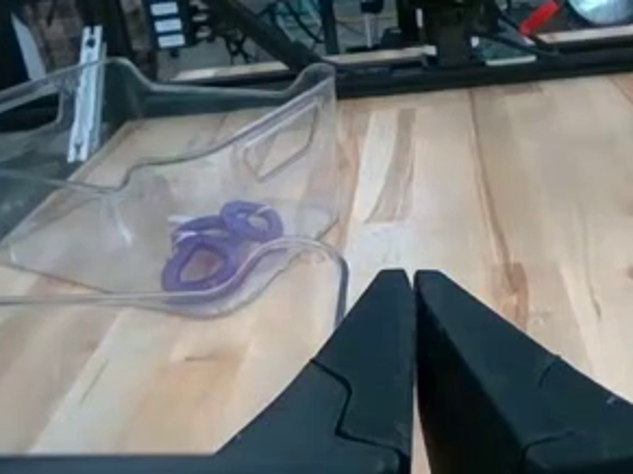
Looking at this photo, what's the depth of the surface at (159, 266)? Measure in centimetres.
Roughly 43.5 cm.
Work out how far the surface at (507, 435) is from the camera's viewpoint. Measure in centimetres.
Maybe 6.3 cm.
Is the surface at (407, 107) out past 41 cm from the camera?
Yes
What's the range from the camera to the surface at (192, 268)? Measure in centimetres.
Roughly 44.1 cm.
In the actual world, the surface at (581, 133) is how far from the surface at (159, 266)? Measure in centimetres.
That's roughly 35.9 cm.
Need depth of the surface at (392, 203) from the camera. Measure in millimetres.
Approximately 519 mm.
